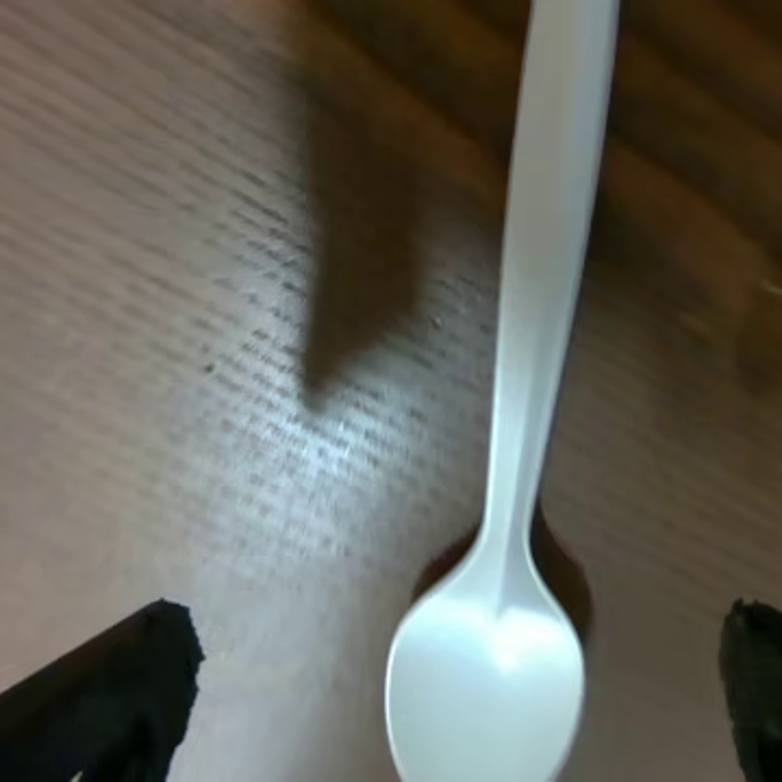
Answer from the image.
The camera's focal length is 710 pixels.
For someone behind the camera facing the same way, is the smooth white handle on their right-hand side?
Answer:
yes
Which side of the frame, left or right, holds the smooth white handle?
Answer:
right
